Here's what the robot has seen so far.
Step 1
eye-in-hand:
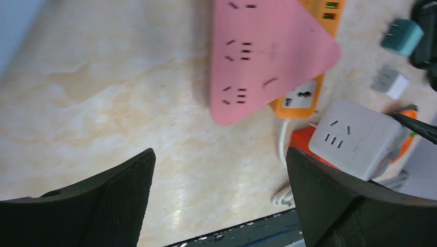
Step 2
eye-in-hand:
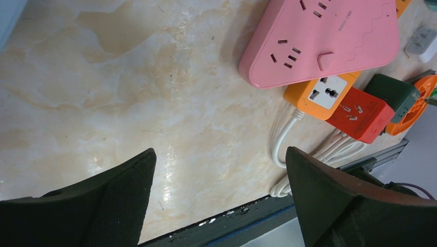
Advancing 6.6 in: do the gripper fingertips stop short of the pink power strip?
no
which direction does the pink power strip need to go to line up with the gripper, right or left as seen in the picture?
left
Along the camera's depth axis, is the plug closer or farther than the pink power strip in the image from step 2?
farther
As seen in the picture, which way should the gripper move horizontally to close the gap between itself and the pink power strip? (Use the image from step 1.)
right
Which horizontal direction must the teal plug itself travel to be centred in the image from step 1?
left
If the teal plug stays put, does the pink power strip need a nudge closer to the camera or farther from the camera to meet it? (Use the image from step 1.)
farther
